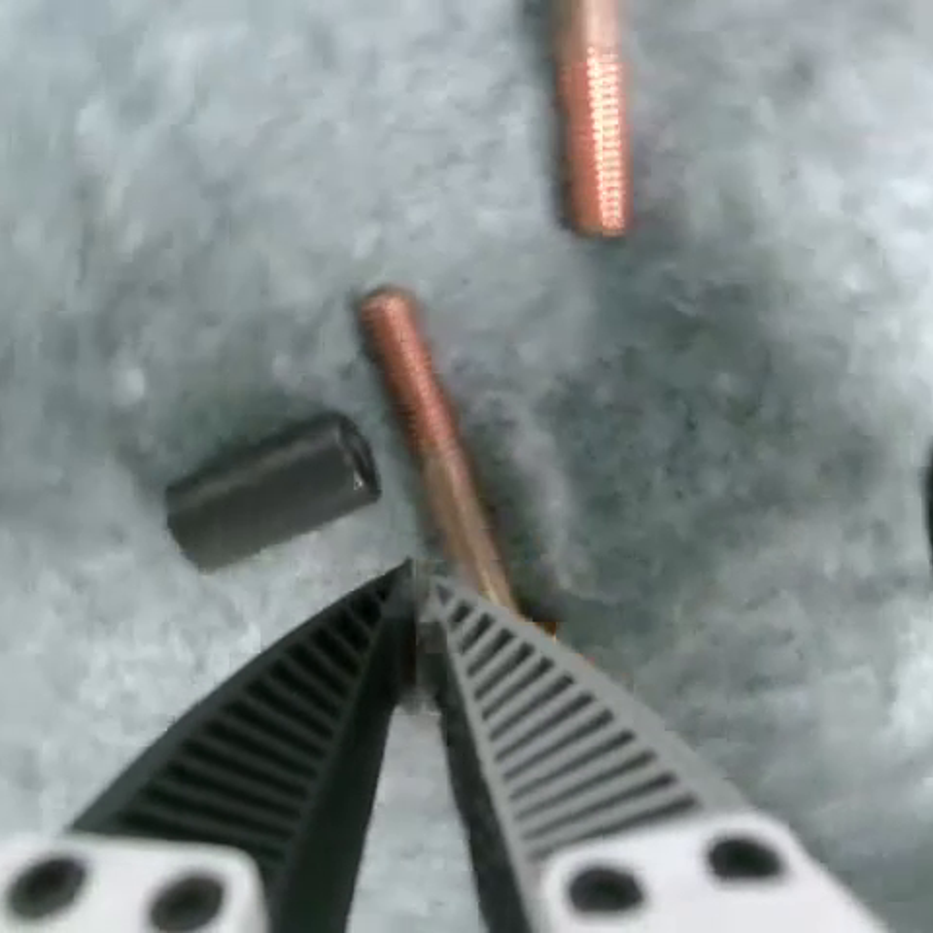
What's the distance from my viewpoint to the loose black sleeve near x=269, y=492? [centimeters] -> ~15 cm.
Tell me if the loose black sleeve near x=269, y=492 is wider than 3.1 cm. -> No.
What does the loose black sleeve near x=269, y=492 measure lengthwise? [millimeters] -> ~37 mm.
